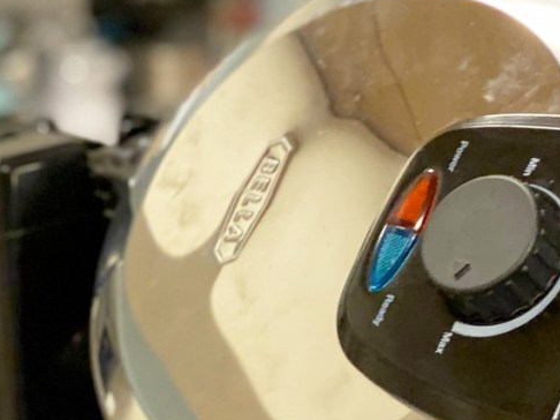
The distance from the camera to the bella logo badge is 80.4 cm.
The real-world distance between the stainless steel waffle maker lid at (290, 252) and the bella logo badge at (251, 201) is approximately 2.8 cm.
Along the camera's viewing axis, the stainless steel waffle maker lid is 78.8 cm out.
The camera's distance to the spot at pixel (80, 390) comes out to 89.2 cm.
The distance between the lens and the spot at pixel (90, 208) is 88.3 cm.
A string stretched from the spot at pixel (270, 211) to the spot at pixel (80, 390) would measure 13.5 cm.
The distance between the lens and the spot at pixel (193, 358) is 80.1 cm.
